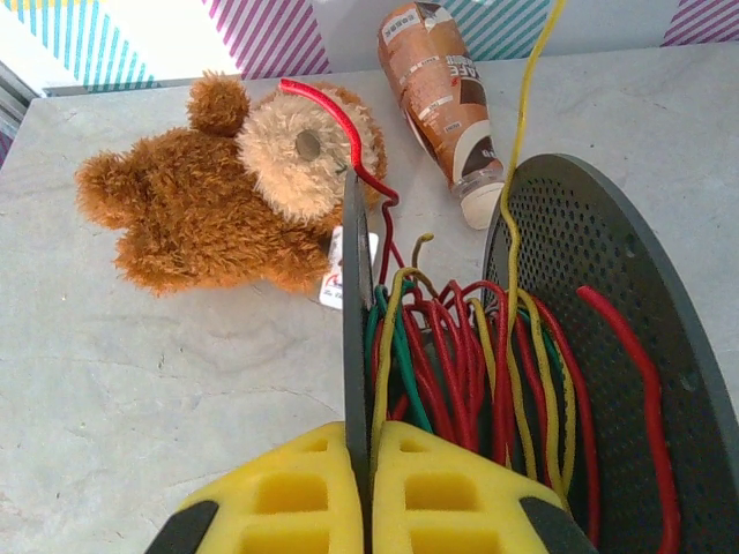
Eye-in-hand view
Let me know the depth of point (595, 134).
Roughly 32.3 cm.
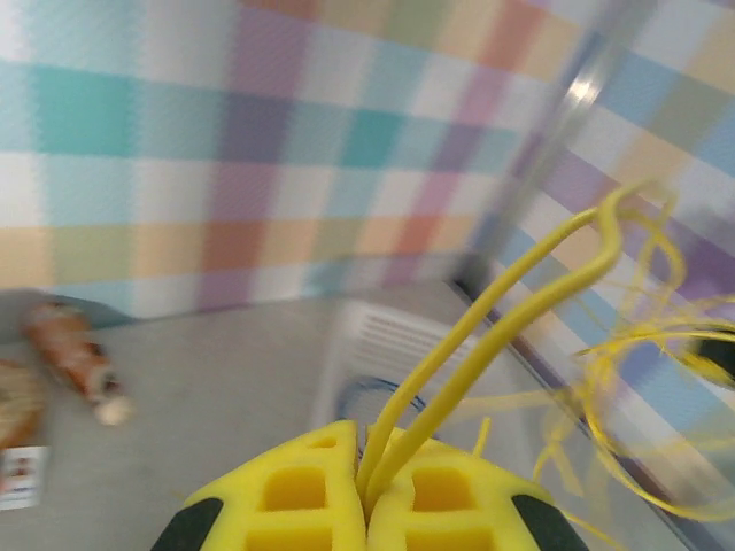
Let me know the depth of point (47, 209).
Roughly 48.2 cm.
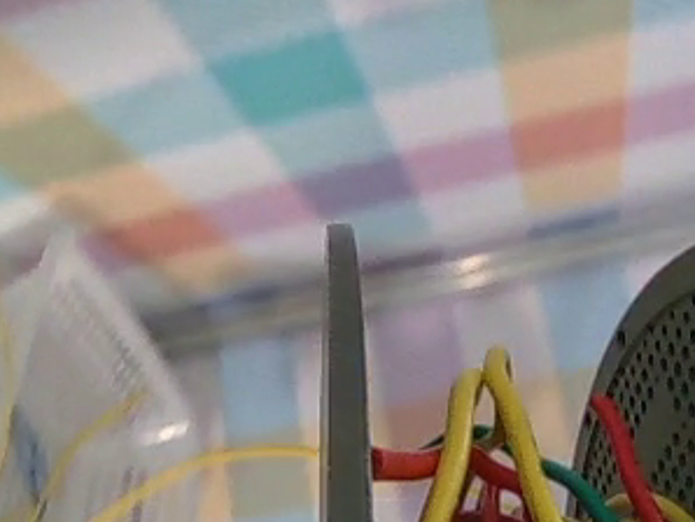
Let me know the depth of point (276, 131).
Roughly 65.8 cm.
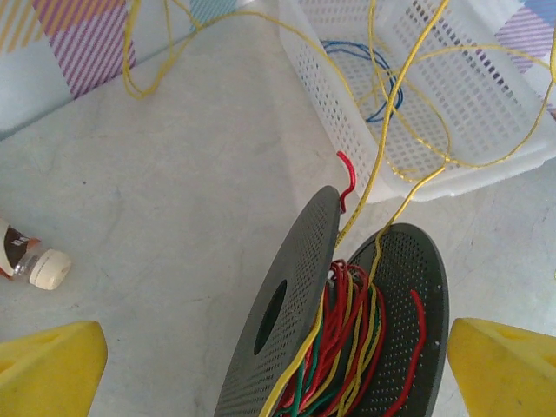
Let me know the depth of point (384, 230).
Roughly 25.9 cm.
